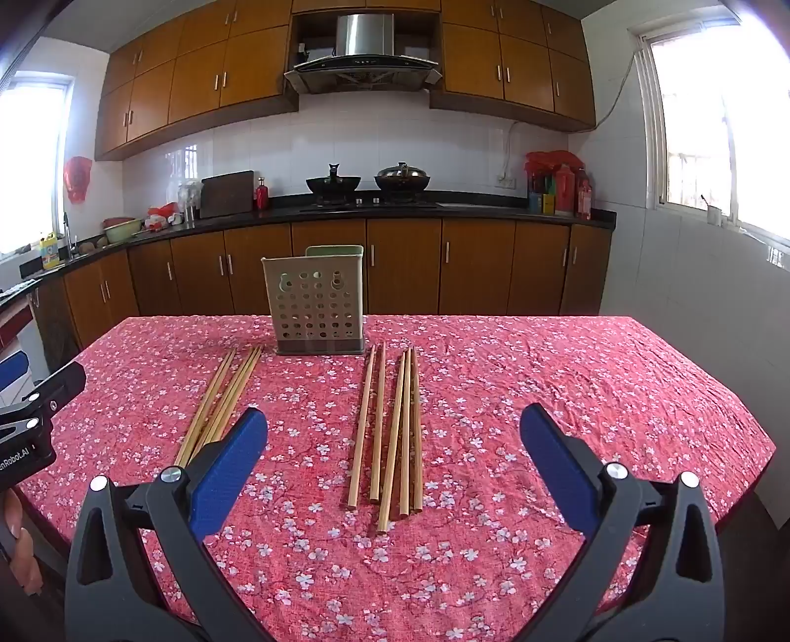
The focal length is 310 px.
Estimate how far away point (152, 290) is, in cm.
146.1
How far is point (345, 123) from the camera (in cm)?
172.3
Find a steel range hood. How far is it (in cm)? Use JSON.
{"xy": [363, 63], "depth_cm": 120.9}
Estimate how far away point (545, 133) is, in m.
1.810
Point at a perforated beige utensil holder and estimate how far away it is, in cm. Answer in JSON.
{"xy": [314, 291], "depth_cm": 39.3}
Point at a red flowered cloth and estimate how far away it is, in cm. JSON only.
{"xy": [464, 569], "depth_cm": 15.8}
